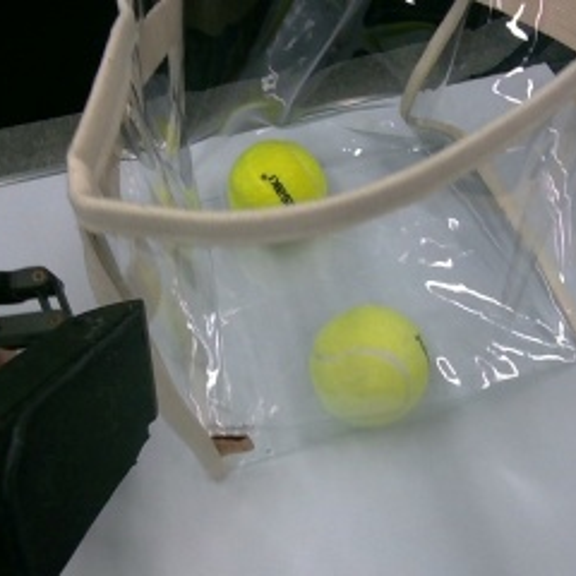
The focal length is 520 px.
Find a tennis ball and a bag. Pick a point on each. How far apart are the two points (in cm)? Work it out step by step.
Tennis ball: pixel (368, 358), depth ≈ 26.8 cm
Bag: pixel (474, 111), depth ≈ 44.1 cm
Gap in the image plane ≈ 20.7 cm
Depth gap = 44.1 - 26.8 = 17.3 cm
Distance = √(gap in the image plane² + depth gap²) = √(20.7² + 17.3²) = 27.0 cm
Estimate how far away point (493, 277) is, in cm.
36.6
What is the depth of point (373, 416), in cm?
28.3
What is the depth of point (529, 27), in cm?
33.4
